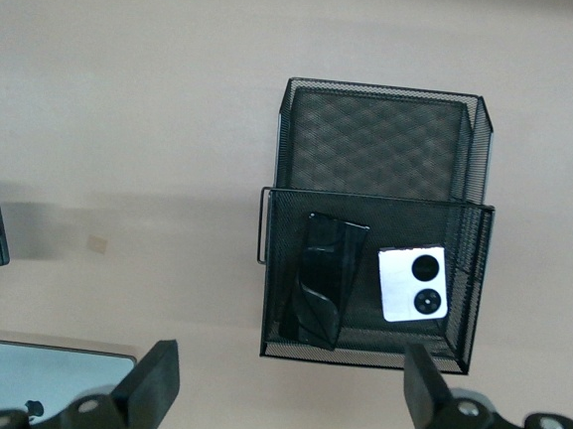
* **the long black phone seen at (x=322, y=279) measured length:** 0.15 meters
* **lens-to-long black phone seen at (x=322, y=279) distance:** 0.45 meters
* **depth reading for the lavender phone seen at (x=412, y=284):** 0.44 meters
* **the long black phone seen at (x=322, y=279) grip opening:** 0.07 meters
